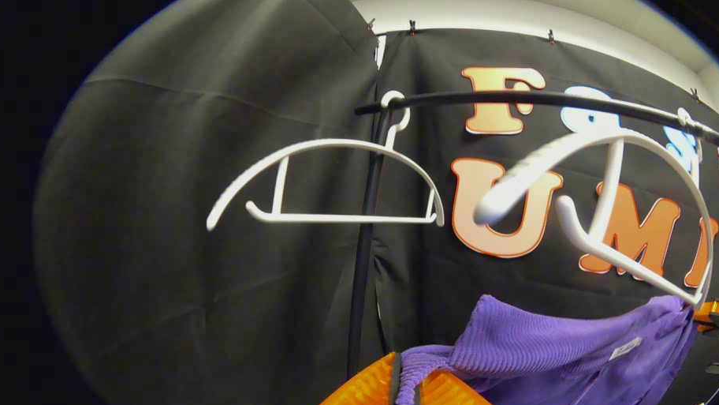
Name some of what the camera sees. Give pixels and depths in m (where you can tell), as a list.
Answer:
- swinging hanger [612,200]
- purple garment [566,352]: 0.075 m
- rail [572,103]: 0.183 m

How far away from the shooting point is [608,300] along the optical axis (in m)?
0.420

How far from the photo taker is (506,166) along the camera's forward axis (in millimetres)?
703

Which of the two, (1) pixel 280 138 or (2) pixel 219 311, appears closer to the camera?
(2) pixel 219 311

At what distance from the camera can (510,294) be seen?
0.649 metres

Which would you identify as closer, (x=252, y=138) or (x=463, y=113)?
(x=252, y=138)

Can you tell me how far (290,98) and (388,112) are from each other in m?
0.385

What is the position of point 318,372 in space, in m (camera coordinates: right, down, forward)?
(-0.160, 0.584, 0.614)

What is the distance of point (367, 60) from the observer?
3.022 feet

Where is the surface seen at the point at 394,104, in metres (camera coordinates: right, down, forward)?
(0.046, -0.169, 0.352)

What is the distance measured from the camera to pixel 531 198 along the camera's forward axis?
623 millimetres

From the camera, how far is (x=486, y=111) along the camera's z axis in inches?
29.35

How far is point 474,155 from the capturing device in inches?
30.41

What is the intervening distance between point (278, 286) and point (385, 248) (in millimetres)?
444

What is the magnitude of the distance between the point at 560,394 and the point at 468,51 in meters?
1.247

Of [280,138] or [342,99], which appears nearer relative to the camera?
[280,138]

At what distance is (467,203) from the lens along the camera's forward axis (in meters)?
0.760

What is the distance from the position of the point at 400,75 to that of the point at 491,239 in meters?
0.868
